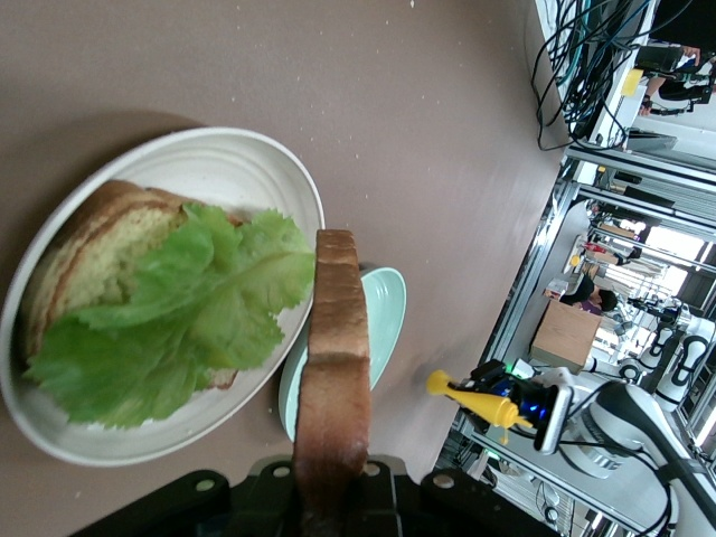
The actual distance between the ruffled lettuce leaf seen at (185,313) and the bread slice seen at (85,252) is close to 5.3cm.
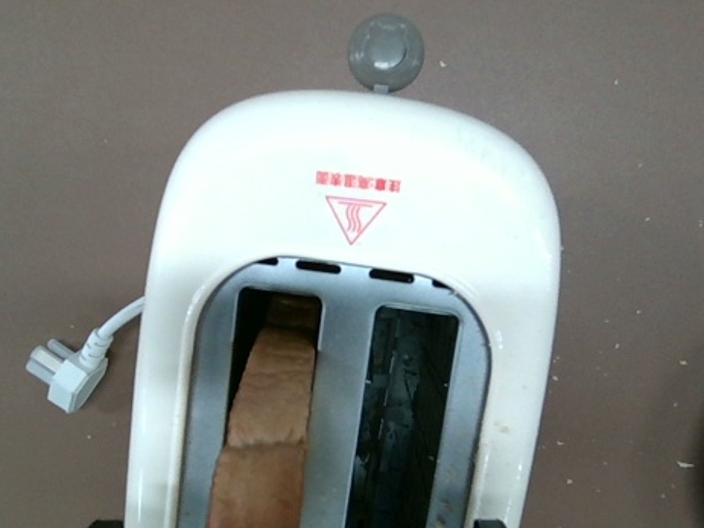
The actual distance between the spot at pixel (345,391) and the browned bread slice seen at (259,522) is close to 6.8cm.
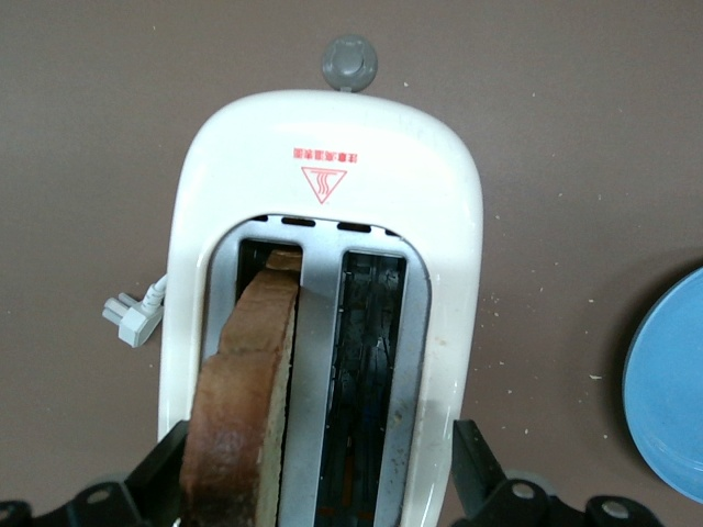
The actual distance between the spot at pixel (612,509) and the white toaster seen at (330,143) is close to 13.7cm.
